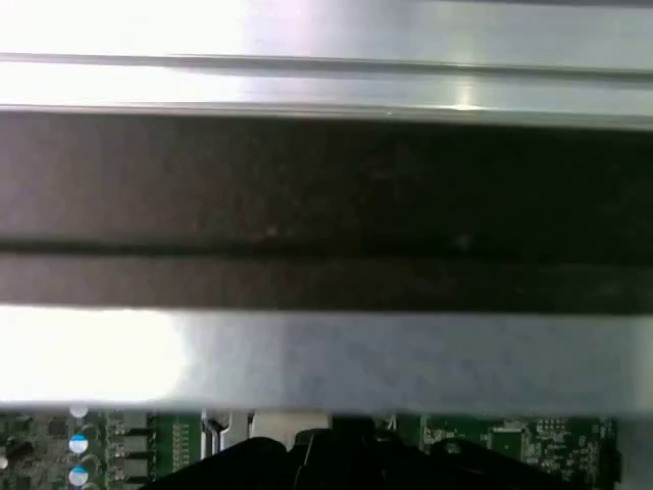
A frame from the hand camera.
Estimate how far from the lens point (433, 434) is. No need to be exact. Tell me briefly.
Somewhere near 178 mm.
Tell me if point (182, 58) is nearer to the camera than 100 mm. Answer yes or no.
no
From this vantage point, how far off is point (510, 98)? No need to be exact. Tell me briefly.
202 mm.
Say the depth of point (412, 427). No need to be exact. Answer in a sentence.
It's 178 mm away.
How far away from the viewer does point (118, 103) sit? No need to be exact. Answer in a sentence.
It's about 194 mm away.
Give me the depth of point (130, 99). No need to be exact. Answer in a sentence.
Its depth is about 195 mm.
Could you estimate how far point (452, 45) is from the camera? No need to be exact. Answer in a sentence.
I'd estimate 197 mm.
